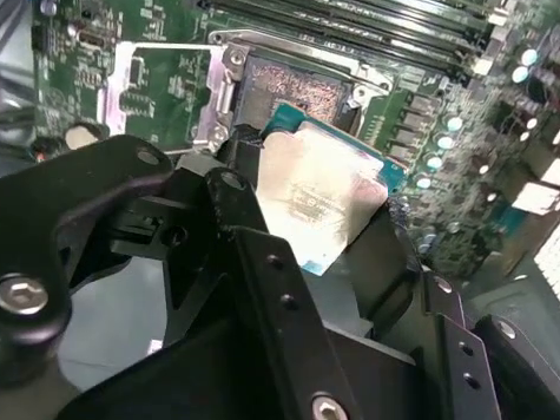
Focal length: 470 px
How far does the camera sit from the surface at x=462, y=348 in cm? Digits only.
Answer:
9.2
Where along the depth axis is the surface at x=246, y=19, counting from the camera in cm? Digits only.
Answer:
24.1
Judging by depth only, is the surface at x=15, y=47 nearer to the viewer than the surface at x=66, y=245? Write 1 for yes and 0 for no.
Answer:
0
how far away is the surface at x=395, y=362 from the camera in this shot
(in cm) Digits only.
Answer:
8.9
From where the camera sits, does the surface at x=506, y=329 lie nearer than the surface at x=432, y=135? Write 1 for yes and 0 for no.
Answer:
1
